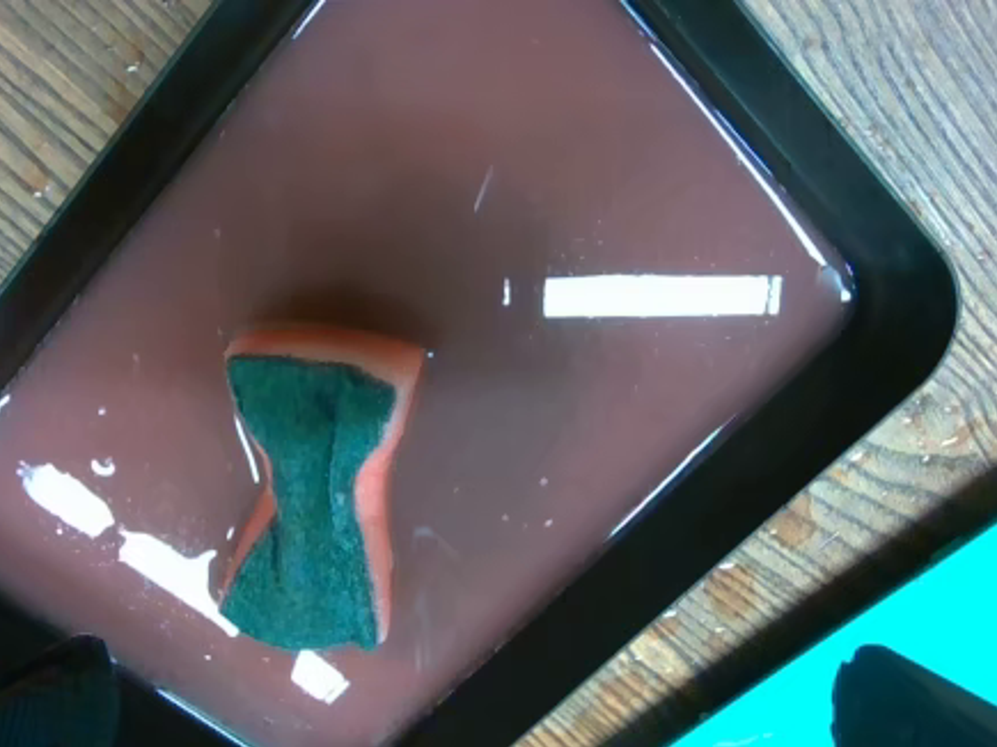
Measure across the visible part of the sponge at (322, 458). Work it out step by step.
Real span ≈ 9.5 cm
Edge pixels: (317, 648), (326, 329)
Apparent span = √((326 − 317)² + (648 − 329)²) = 319 px
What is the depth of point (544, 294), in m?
0.218
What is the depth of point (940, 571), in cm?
25.6
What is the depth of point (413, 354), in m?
0.218
